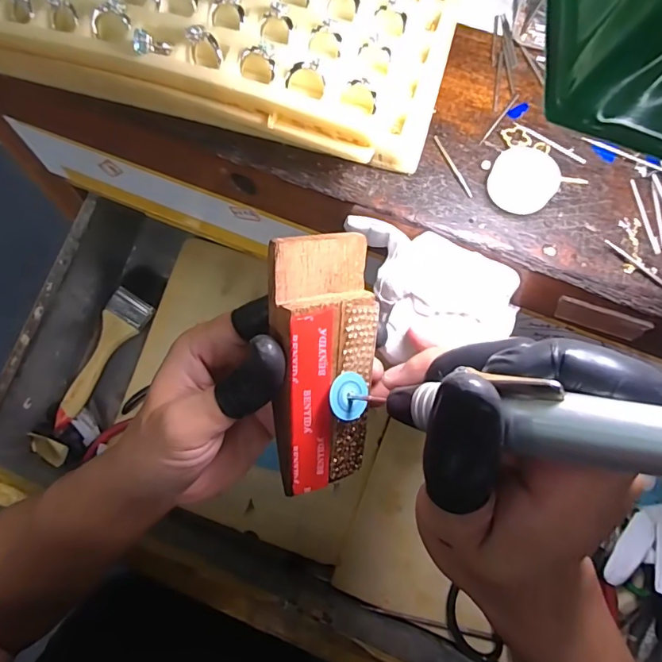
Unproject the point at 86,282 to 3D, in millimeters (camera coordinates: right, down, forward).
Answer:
(-246, -48, 464)

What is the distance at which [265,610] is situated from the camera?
361 millimetres

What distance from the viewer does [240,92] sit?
21.9 centimetres

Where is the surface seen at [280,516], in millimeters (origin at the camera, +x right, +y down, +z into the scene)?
(-48, 178, 444)

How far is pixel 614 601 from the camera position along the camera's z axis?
0.395 m

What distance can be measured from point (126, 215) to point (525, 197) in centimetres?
41.9

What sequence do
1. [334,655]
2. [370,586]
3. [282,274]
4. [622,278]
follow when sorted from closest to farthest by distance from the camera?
[282,274] → [622,278] → [334,655] → [370,586]

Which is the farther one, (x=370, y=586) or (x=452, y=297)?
(x=370, y=586)

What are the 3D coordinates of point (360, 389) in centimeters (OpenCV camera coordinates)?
(1.4, 2.8, 22.5)

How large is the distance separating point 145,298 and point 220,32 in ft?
1.056

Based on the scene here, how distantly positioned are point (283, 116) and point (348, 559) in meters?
0.380

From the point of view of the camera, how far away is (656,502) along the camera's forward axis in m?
0.395

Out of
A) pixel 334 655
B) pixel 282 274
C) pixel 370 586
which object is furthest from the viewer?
pixel 370 586

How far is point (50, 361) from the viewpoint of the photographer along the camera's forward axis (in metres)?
0.456

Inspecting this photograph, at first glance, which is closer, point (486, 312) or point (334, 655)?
point (486, 312)

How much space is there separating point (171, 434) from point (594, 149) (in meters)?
0.267

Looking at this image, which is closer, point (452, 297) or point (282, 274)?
point (282, 274)

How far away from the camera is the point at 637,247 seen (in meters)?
0.232

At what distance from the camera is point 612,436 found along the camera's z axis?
12.2 cm

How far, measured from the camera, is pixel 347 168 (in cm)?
24.8

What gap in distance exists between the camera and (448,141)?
9.99 inches

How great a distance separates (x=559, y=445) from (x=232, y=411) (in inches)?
5.50

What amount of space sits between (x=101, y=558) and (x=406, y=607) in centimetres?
26.5
